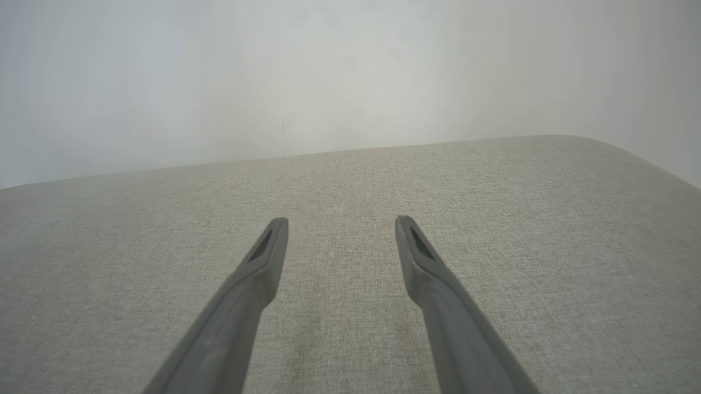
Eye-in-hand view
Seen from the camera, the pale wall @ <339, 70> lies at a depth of 18.0 inches.
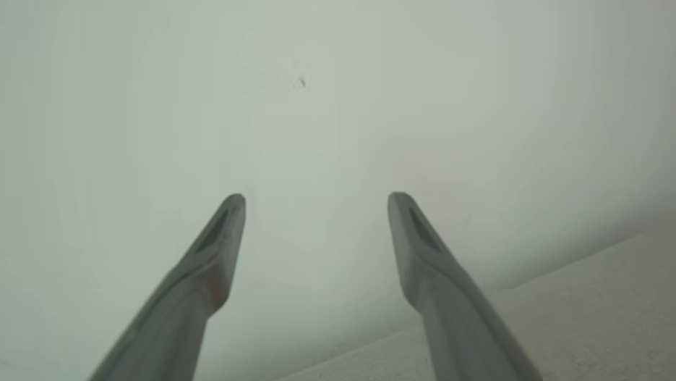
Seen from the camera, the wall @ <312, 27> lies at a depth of 14.0 inches.
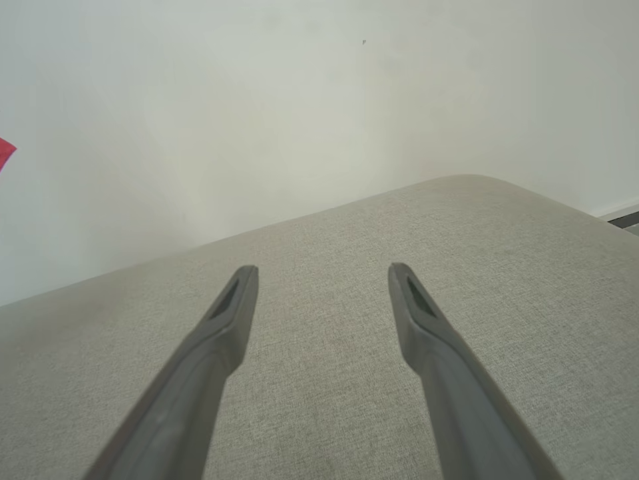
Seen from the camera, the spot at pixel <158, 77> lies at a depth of 20.8 inches.
